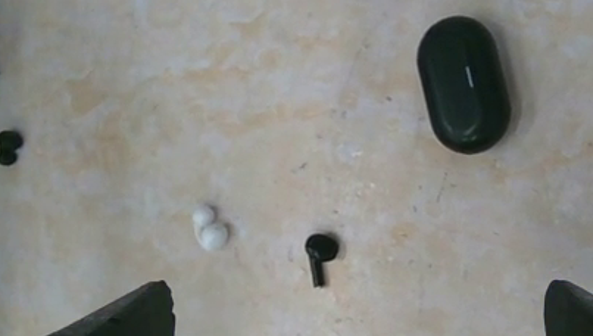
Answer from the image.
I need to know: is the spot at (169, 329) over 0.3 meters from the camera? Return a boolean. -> False
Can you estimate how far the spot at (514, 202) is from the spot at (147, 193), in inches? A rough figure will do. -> It comes to 10 inches.
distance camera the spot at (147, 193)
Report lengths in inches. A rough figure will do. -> I'd estimate 17 inches.
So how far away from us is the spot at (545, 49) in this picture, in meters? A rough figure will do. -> About 0.30 meters.
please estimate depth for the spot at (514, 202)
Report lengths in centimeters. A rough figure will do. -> The camera is 30 centimeters from the spot at (514, 202).
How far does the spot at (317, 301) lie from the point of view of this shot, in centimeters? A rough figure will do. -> Maybe 36 centimeters.
